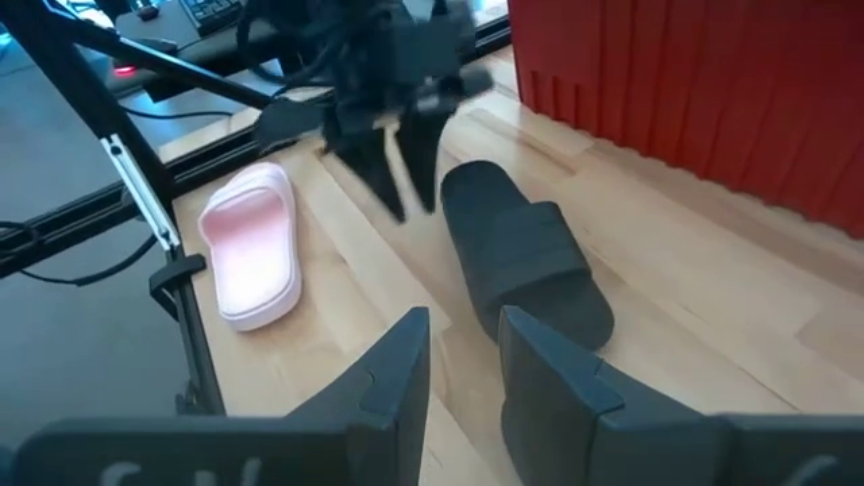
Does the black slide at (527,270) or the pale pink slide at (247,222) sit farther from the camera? The pale pink slide
